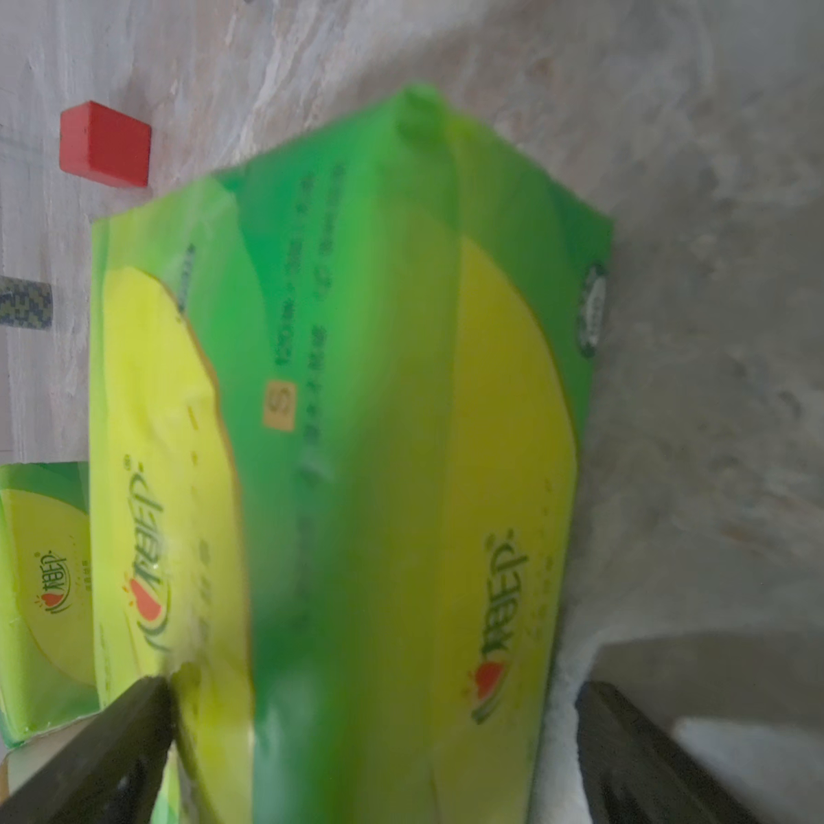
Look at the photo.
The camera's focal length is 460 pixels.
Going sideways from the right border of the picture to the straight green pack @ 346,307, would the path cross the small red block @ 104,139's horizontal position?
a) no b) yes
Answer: a)
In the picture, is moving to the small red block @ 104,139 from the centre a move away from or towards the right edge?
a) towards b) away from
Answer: b)
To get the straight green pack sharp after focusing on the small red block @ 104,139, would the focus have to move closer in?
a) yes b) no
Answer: a)
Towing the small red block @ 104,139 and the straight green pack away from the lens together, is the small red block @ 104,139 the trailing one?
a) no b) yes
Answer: a)
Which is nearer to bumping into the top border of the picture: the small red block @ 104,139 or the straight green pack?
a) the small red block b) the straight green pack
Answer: a)
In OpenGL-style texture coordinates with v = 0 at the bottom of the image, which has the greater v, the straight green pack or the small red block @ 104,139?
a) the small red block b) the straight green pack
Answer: a)
